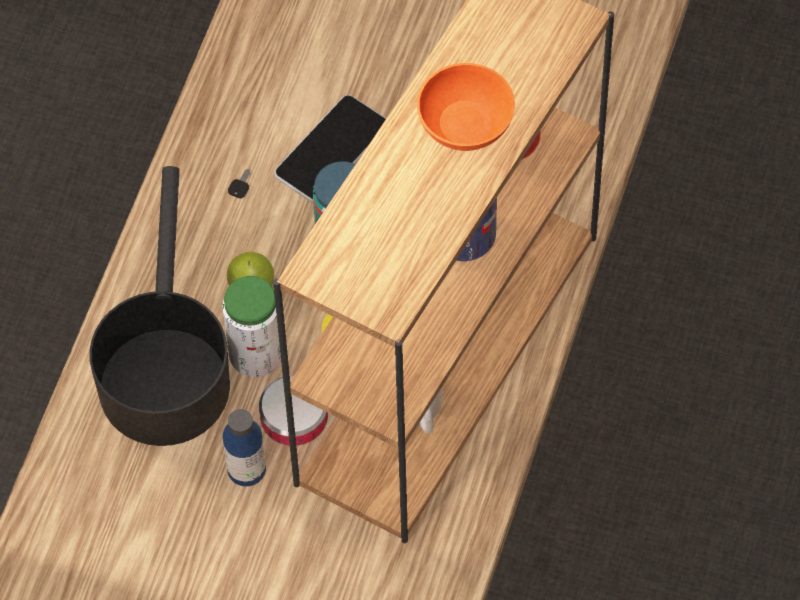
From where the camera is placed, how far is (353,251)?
3491 millimetres

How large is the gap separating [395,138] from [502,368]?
516 mm

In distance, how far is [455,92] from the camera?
3.574 metres

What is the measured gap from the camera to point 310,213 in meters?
4.112

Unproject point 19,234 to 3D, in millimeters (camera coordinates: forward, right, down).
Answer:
(5149, -616, -106)

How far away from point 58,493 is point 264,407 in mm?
275

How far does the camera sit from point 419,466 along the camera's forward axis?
154.22 inches

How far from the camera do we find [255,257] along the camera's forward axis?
402.0cm

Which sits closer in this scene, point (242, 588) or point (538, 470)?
point (242, 588)

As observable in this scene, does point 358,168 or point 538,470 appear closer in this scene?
point 358,168

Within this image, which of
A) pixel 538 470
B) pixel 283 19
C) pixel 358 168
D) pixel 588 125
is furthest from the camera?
pixel 538 470

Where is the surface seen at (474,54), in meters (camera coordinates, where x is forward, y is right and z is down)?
(3.612, 0.085, -0.279)

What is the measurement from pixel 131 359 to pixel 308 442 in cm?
25.4

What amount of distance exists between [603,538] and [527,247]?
118.7 cm

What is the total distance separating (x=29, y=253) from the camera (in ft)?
16.836

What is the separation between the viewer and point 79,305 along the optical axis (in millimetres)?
5084

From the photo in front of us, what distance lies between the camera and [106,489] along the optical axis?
3926mm
